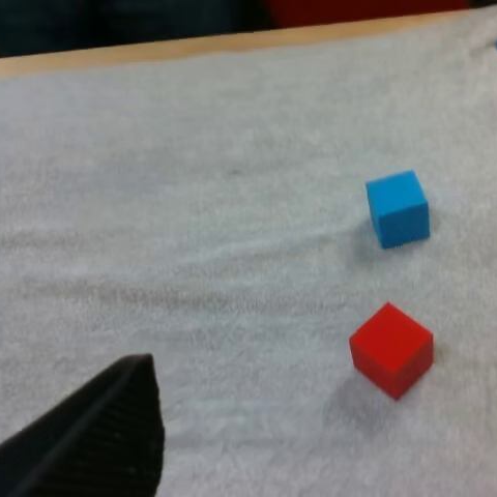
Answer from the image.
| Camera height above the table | 390mm |
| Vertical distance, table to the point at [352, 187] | 0mm |
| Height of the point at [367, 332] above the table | 36mm |
